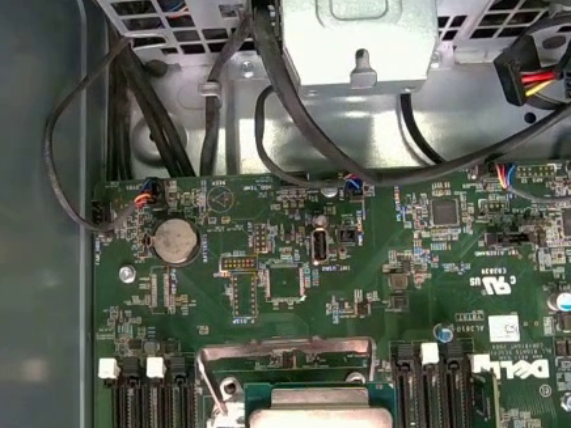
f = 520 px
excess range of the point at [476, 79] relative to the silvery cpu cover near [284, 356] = 35 mm
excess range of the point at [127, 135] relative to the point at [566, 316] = 38 mm
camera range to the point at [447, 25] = 238 mm
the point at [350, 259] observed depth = 234 mm
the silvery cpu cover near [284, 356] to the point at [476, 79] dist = 163 mm
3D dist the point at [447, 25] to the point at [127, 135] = 162 mm
